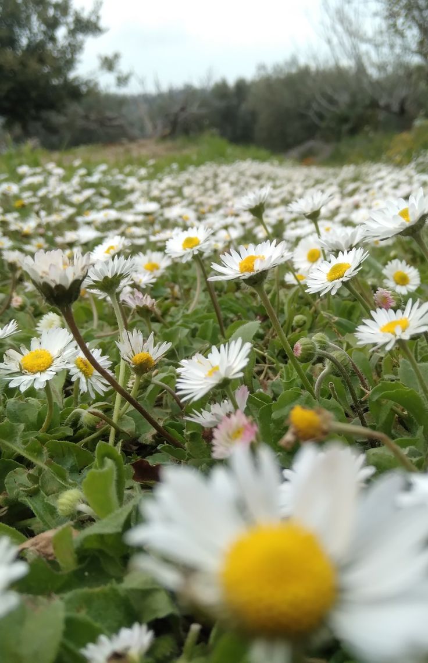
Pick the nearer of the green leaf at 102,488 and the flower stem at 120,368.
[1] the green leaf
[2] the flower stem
1
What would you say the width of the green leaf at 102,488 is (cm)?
0.9 centimetres
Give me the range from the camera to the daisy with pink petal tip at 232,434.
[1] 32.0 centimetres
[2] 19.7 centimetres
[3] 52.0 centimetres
2
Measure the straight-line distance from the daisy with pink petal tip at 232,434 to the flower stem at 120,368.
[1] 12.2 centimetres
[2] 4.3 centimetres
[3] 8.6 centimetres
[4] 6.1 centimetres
3
